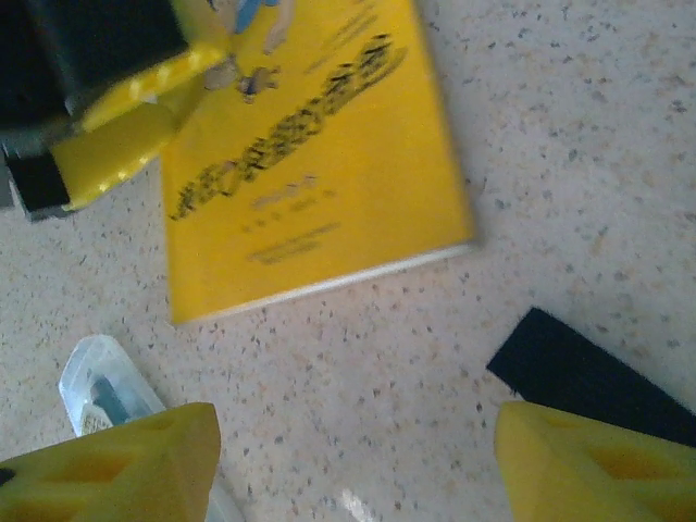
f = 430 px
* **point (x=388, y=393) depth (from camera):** 6.0 inches
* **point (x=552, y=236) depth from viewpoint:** 5.2 inches
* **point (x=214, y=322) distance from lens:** 7.8 inches
